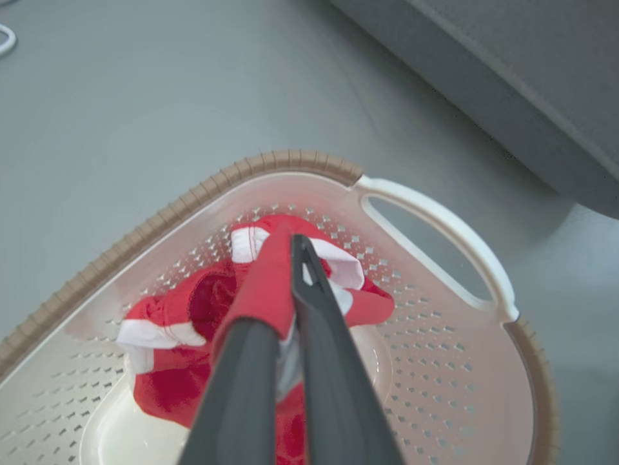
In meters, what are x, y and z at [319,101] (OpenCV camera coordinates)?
(0.013, -0.166, 0.393)

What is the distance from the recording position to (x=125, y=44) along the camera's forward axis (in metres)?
0.364

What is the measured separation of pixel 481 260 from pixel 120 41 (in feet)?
1.486

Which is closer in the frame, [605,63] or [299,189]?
[299,189]

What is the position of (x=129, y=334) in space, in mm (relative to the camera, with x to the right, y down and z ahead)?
(-118, 67, 202)

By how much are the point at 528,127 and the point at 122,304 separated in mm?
376

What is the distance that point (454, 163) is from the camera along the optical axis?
1.312 feet

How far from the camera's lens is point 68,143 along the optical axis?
0.319 metres

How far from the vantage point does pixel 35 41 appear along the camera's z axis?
342 millimetres

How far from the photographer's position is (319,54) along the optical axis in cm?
41.4

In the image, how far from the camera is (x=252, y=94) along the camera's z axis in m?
0.378

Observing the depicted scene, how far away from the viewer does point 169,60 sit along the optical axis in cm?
36.9

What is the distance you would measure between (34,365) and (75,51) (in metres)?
0.373

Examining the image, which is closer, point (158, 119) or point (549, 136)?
point (549, 136)

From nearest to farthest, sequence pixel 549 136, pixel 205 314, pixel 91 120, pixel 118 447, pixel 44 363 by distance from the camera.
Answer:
pixel 44 363, pixel 205 314, pixel 118 447, pixel 549 136, pixel 91 120

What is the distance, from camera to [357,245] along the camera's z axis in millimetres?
228

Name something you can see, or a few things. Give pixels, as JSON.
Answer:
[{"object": "white handle", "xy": [440, 227]}]

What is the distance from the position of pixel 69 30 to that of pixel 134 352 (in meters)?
0.399
